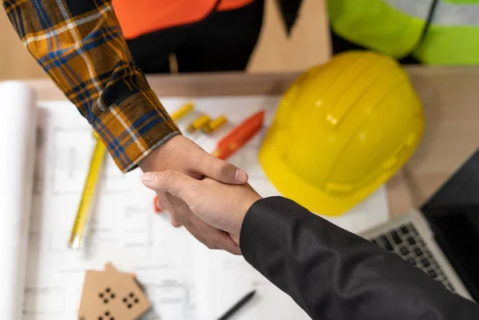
Input: Give me the width of the shirt cuff at x=134, y=129, please.
Output: 0.098 m
Input: Could a parallel gripper set to 0.3 m close around the yellow hard hat?
Output: yes
Input: Given the shirt cuff at x=134, y=129 and the hard hat brim, return the one farther from the camera.
Output: the hard hat brim
